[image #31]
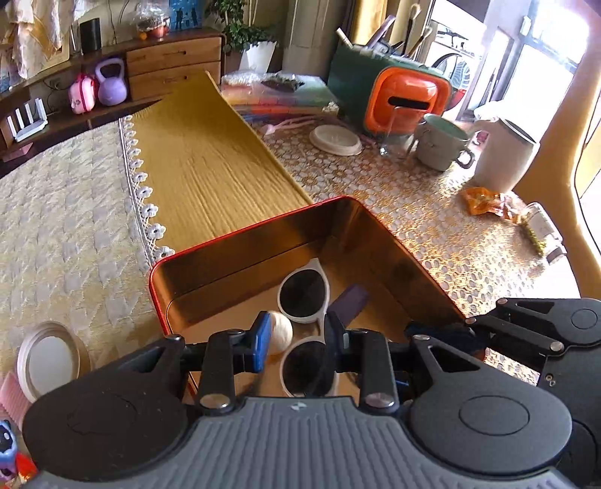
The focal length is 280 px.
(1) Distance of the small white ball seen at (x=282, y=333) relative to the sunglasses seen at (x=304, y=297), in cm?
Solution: 3.6 cm.
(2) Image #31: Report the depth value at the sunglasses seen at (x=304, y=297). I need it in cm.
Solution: 21.2 cm.
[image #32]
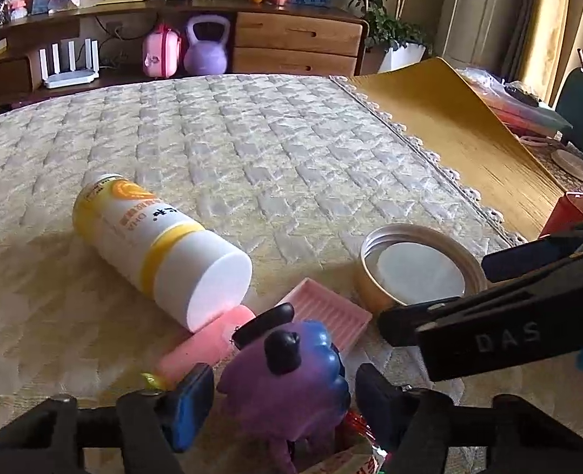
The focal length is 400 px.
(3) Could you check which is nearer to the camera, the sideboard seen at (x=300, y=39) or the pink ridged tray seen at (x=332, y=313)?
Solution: The pink ridged tray.
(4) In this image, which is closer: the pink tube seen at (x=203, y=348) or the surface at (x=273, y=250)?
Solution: The pink tube seen at (x=203, y=348).
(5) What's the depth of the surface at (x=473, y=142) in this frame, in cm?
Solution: 46.5 cm.
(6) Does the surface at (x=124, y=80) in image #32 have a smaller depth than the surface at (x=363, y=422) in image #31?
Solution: No.
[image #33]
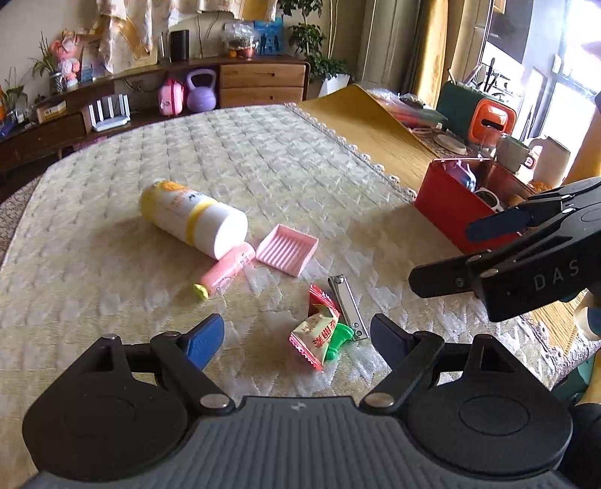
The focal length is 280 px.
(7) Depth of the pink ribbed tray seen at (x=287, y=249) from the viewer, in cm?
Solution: 24.8 cm.
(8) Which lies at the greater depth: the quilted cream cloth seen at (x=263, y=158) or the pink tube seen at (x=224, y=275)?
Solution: The quilted cream cloth.
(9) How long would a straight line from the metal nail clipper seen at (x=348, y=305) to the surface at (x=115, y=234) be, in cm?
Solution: 23.5 cm.
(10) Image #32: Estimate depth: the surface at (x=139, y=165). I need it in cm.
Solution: 31.2 cm.
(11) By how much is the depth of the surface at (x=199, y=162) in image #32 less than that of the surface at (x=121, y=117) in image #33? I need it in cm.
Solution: 100.3 cm.
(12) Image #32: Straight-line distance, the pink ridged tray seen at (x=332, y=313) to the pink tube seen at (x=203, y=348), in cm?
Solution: 7.0 cm.
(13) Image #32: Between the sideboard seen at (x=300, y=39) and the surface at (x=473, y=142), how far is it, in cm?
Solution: 120.3 cm.
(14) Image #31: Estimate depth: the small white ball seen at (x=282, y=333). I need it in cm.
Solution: 18.8 cm.
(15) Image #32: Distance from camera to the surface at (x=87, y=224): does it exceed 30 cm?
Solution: No.
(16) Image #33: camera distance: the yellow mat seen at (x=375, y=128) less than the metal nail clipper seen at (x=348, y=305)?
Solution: No.
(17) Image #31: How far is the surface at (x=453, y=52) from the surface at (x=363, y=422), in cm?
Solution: 205.6 cm.
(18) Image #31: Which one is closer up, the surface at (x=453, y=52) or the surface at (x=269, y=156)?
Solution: The surface at (x=269, y=156).
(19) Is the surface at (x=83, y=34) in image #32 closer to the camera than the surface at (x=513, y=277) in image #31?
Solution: No.
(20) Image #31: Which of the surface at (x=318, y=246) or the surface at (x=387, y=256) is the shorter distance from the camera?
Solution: The surface at (x=387, y=256).
